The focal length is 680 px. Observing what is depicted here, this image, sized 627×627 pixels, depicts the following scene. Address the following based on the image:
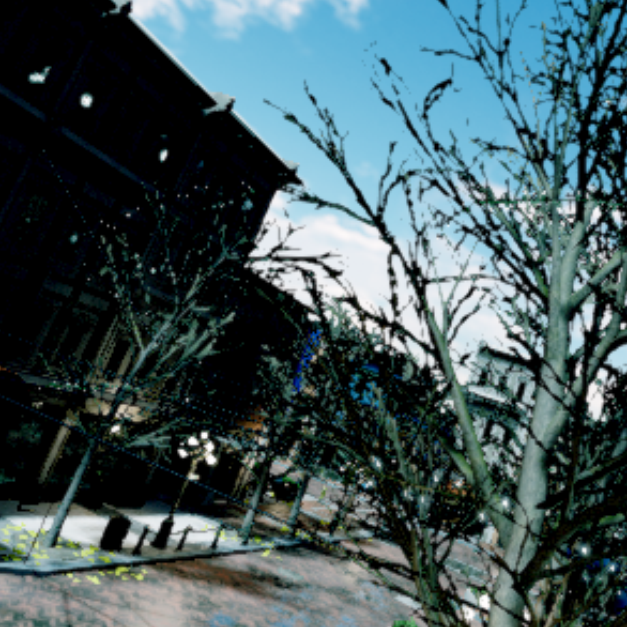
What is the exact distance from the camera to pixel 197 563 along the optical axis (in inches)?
902

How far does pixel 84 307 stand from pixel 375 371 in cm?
3751

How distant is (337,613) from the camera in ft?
73.1

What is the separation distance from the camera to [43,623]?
609 inches

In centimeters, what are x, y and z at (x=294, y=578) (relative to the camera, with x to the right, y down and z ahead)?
(-36, 909, 2463)

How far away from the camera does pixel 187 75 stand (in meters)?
22.8

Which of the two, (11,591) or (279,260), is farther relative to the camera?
(279,260)

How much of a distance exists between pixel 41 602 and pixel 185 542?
813 cm

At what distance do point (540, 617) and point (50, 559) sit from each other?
1211 centimetres

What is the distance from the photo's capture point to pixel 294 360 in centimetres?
3510

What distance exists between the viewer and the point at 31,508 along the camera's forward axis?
896 inches

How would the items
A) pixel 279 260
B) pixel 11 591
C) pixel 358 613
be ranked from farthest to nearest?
pixel 358 613
pixel 279 260
pixel 11 591

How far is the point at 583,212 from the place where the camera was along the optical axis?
545 cm

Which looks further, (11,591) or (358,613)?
(358,613)

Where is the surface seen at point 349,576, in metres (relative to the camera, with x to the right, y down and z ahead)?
(1.73, 10.22, 27.49)

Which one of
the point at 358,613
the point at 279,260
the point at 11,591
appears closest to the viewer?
the point at 11,591

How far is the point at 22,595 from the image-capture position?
54.3ft

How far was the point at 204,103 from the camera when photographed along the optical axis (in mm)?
24112

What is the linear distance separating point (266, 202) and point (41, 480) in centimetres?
1280

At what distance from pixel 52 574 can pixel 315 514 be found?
70.4ft

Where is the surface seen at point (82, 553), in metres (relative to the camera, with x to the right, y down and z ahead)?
(-5.82, 6.29, 19.93)

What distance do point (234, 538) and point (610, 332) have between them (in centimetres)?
2456
